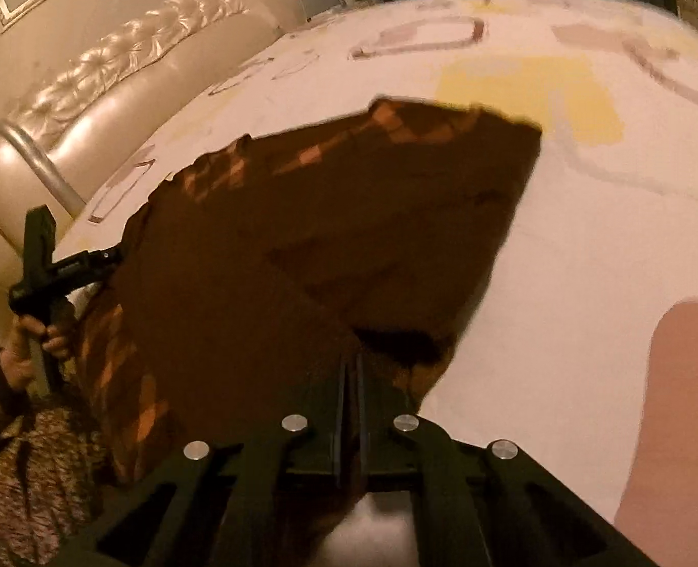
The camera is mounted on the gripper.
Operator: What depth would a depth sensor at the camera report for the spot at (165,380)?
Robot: The depth of the spot at (165,380) is 16.5 centimetres.
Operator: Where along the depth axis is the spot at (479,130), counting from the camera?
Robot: The spot at (479,130) is at a depth of 18.6 centimetres.
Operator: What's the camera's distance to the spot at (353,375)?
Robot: The spot at (353,375) sits 10.4 centimetres from the camera.
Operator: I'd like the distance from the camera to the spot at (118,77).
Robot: From the viewpoint of this photo, the spot at (118,77) is 73.4 centimetres away.
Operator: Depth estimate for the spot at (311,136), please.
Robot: In camera coordinates, the spot at (311,136) has a depth of 28.1 centimetres.
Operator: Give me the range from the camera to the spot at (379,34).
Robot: The spot at (379,34) is at a depth of 54.7 centimetres.
